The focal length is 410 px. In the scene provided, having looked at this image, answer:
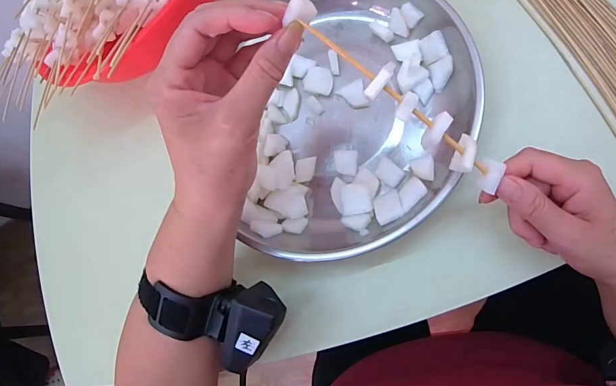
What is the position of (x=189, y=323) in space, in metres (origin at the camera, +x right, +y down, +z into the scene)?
(-0.081, 0.086, 0.257)

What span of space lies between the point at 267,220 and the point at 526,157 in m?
0.193

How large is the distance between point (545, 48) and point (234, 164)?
0.900ft

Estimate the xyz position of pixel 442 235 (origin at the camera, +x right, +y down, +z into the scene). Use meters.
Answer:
(0.100, 0.033, 0.298)

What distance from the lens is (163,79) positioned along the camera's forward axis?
203 millimetres

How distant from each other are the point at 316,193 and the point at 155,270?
0.489 feet

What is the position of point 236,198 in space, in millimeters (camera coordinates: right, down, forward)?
(-41, 3, 237)

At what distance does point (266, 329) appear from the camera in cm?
25.6

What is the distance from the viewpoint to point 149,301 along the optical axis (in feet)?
0.844

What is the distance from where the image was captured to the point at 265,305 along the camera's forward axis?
0.258 metres

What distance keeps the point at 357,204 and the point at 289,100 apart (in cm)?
10.9

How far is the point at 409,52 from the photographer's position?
32.0cm

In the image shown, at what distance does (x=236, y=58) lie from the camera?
0.814ft

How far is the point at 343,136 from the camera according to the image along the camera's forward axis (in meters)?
0.335

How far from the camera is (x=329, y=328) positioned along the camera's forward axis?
1.029 ft

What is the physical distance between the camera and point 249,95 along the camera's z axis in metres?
0.206
